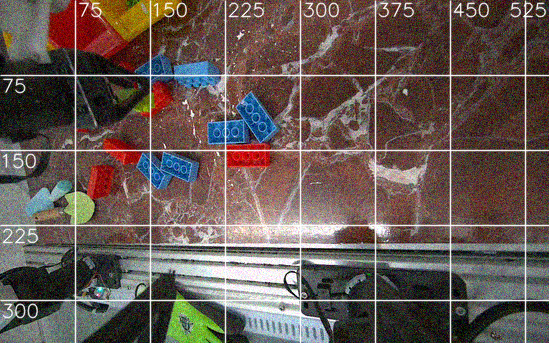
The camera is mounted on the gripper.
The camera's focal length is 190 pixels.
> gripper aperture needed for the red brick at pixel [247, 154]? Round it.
0.03 m.
